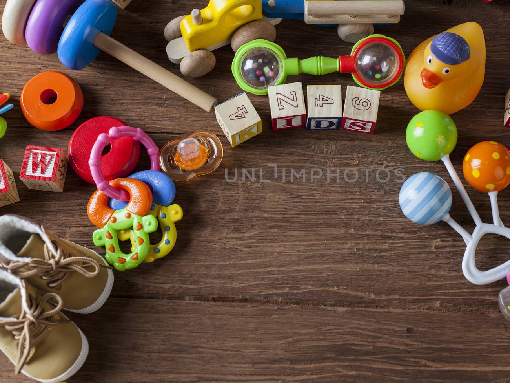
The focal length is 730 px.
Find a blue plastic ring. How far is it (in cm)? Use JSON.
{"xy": [86, 32], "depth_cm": 68.6}
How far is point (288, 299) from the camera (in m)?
0.669
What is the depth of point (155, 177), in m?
0.682
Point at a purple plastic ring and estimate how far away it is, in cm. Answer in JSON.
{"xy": [53, 13], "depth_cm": 68.3}
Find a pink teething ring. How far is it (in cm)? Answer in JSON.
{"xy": [99, 154], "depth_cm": 65.5}
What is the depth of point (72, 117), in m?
0.707
